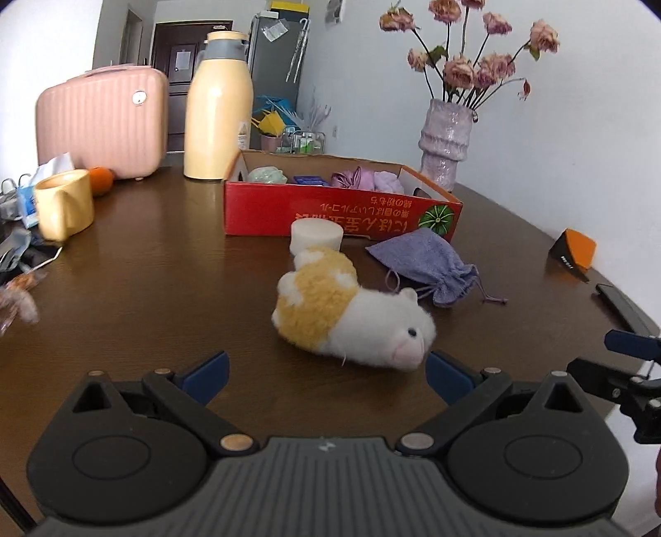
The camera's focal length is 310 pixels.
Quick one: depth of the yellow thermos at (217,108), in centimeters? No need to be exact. 49 centimeters
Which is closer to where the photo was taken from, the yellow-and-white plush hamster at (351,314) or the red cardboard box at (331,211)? The yellow-and-white plush hamster
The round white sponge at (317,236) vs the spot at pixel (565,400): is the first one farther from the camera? Yes
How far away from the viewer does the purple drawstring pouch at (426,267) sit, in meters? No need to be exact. 0.32 meters
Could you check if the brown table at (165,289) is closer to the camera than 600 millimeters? Yes
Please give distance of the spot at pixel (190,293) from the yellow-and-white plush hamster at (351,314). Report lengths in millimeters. 157 millimeters
